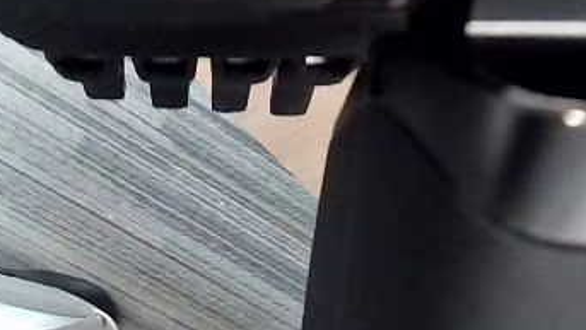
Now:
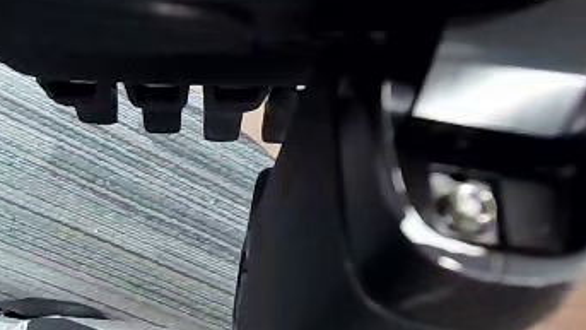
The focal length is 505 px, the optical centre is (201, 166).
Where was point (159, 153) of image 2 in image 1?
[177, 153]
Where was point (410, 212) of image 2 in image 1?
moved
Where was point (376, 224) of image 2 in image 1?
on the gripper
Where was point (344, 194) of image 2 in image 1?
on the gripper
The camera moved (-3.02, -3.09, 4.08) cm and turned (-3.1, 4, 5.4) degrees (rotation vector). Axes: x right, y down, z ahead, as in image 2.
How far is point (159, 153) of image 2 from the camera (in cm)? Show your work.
Same point in image 1: (177, 153)
Lens distortion: small
With the camera's turn undone = (177, 153) rotated by (3.1, -4, -5.4) degrees = (139, 129)
Disparity in y = 129 − 153 = -24 px
Pixels from centre = 129 − 166 = -37 px
Depth = (focal length × move down − pixels from centre × move ahead) ÷ disparity = (505 × (-3.09) − (-37) × 4.08) ÷ (-24) = (-1560.45 − (-150.96)) ÷ (-24) = -1409.49 ÷ (-24) = 58.7 cm
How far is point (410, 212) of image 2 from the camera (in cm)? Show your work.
Same point in image 1: it moved, so can't triangulate
Estimated depth ≈ 4.6 cm
